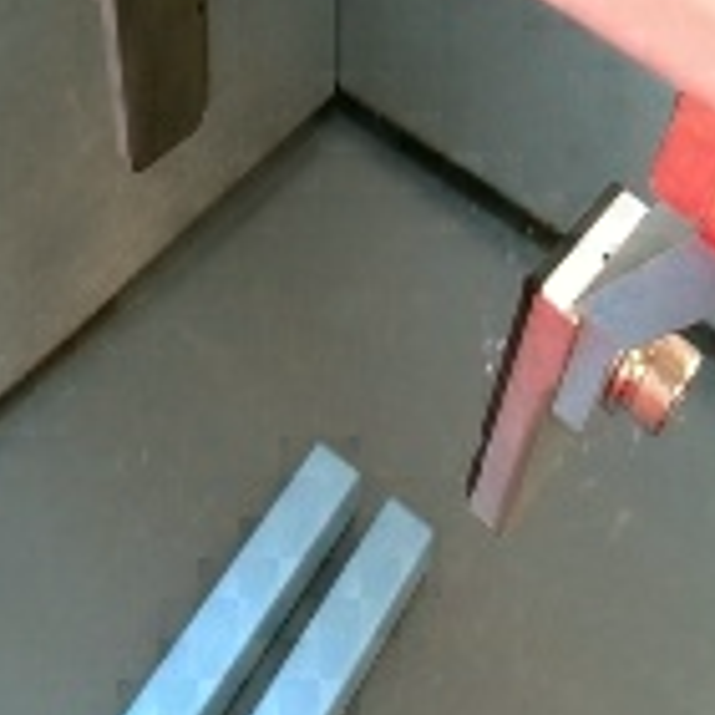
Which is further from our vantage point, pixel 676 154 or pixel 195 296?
pixel 195 296

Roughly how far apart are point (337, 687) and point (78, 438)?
0.108 m

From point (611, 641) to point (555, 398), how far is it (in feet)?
0.397

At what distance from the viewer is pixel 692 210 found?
102 millimetres

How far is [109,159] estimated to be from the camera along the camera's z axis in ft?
0.883

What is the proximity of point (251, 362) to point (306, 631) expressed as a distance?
8.7cm

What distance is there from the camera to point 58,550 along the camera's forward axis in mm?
223

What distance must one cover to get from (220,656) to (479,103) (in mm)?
187

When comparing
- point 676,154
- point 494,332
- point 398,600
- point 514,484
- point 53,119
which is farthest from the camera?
point 494,332

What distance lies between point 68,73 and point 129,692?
0.154m

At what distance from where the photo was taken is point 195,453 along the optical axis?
24.5 cm

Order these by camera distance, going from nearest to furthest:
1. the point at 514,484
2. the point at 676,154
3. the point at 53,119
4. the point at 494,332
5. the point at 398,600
the point at 676,154, the point at 514,484, the point at 398,600, the point at 53,119, the point at 494,332

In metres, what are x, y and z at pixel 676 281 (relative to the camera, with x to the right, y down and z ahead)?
(0.039, -0.007, 0.103)

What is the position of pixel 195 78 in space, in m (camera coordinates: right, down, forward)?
(-0.036, -0.046, 0.178)

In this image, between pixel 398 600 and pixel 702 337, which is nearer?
pixel 398 600

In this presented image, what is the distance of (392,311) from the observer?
28.1 cm

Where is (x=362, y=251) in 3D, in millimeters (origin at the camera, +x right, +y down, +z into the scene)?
(1, -29, 296)

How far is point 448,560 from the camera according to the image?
0.231 m

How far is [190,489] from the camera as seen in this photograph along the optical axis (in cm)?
23.8

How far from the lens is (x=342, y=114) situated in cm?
33.7

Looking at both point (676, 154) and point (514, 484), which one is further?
point (514, 484)

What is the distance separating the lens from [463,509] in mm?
241

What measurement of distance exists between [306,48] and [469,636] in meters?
0.190
